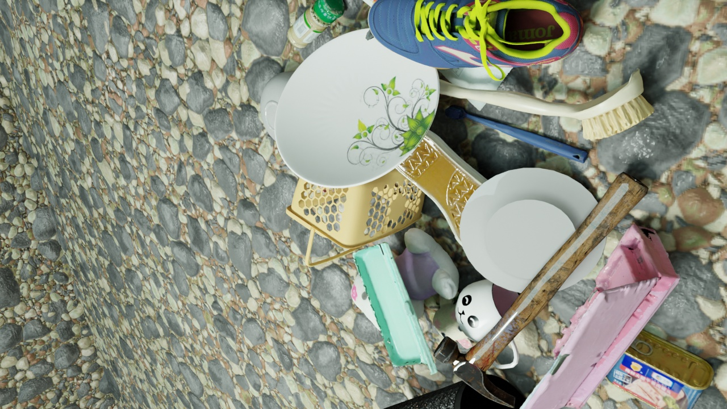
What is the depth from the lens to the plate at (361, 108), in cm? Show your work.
Opposite edges: (288, 167), (434, 67)
Real span across the view ≈ 22.9 cm
Span in pixels = √((434 − 288)² + (167 − 67)²) = 177 px
Focal length ≈ 520 px
Distance from the camera = focal length × real span / span in pixels = 520 × 22.9 / 177 = 67.3 cm
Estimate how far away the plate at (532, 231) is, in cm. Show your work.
Opposite edges: (460, 239), (604, 239)
Real span across the view ≈ 17.8 cm
Span in pixels = 604 − 460 = 144 px
Distance from the camera = focal length × real span / span in pixels = 520 × 17.8 / 144 = 64.3 cm
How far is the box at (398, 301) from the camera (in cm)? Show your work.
Opposite edges: (381, 243), (431, 373)
Real span across the view ≈ 20.1 cm
Span in pixels = √((431 − 381)² + (373 − 243)²) = 139 px
Distance from the camera = focal length × real span / span in pixels = 520 × 20.1 / 139 = 75.2 cm
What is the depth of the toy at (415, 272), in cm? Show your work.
Opposite edges: (368, 319), (445, 251)
Real span across the view ≈ 16.2 cm
Span in pixels = √((445 − 368)² + (319 − 251)²) = 103 px
Distance from the camera = focal length × real span / span in pixels = 520 × 16.2 / 103 = 81.8 cm
